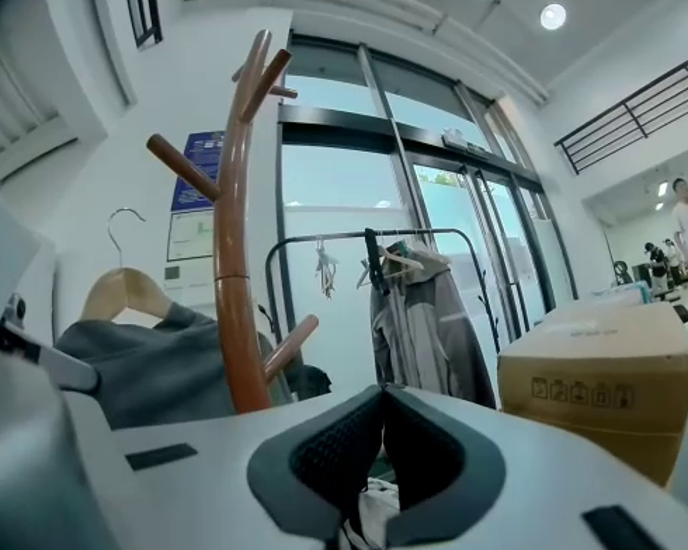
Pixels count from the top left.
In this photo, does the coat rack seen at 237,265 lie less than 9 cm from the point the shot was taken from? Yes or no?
no

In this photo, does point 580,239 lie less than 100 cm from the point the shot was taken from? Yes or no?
no

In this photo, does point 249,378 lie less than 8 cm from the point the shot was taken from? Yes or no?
no

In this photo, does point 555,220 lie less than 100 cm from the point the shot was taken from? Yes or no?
no

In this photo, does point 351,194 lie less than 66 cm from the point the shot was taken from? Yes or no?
no

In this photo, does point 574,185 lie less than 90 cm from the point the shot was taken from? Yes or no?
no

